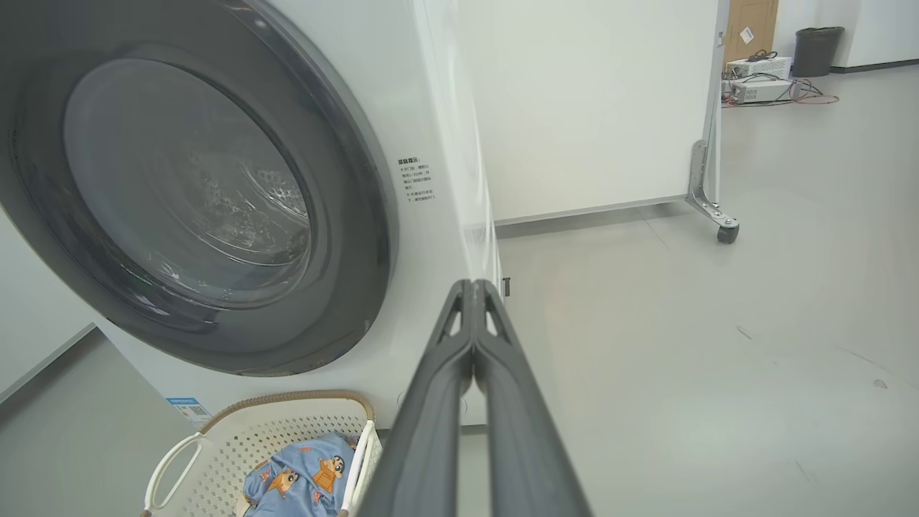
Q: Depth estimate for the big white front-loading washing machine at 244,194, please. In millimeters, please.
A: About 428 mm from the camera.
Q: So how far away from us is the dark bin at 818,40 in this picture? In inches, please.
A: That's 81.9 in.
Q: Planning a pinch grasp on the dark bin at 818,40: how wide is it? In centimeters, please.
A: Something like 22.7 cm.
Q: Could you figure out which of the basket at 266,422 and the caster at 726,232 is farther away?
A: The farther one is the caster.
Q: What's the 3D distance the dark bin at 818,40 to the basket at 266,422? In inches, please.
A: 134.2 in or so.
